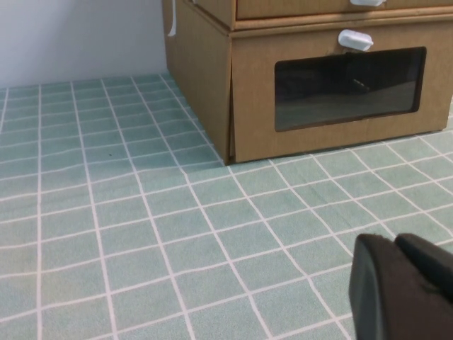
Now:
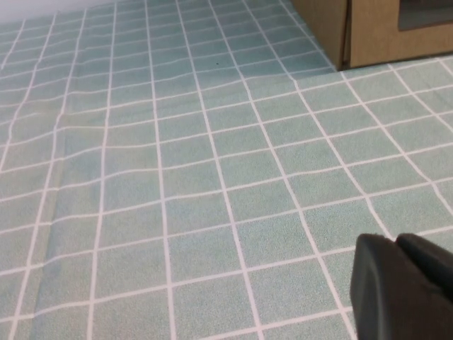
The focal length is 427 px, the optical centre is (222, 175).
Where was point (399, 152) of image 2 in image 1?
[279, 246]
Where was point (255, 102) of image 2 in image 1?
[146, 195]
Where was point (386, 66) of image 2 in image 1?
[268, 162]
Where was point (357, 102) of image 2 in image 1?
[243, 196]
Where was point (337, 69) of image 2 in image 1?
[225, 164]
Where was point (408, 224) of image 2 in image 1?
[287, 321]
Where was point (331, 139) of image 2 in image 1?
[218, 233]
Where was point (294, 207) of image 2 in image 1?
[180, 310]
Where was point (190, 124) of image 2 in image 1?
[76, 220]
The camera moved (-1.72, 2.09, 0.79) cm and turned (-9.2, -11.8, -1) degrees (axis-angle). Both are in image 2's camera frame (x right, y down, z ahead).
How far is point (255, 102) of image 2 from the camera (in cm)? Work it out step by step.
Match in image 1: (146, 195)
Lens distortion: small
With the camera's turn undone = (146, 195) rotated by (9.2, 11.8, 1) degrees = (235, 126)
Parallax in y = 126 - 102 = 24 px
Pixels from centre = 126 - 175 = -49 px
Depth = (focal length * move down - pixels from centre * move ahead) / parallax = (427 * 2.09 - (-49) * 0.79) / 24 = (892.43 - (-38.71)) / 24 = 931.14 / 24 = 38.8 cm
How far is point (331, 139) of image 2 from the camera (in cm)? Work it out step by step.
Match in image 1: (218, 233)
Lens distortion: small
With the camera's turn undone = (218, 233) rotated by (9.2, 11.8, 1) degrees = (306, 165)
Parallax in y = 165 - 139 = 26 px
Pixels from centre = 165 - 175 = -10 px
Depth = (focal length * move down - pixels from centre * move ahead) / parallax = (427 * 2.09 - (-10) * 0.79) / 26 = (892.43 - (-7.9)) / 26 = 900.33 / 26 = 34.6 cm
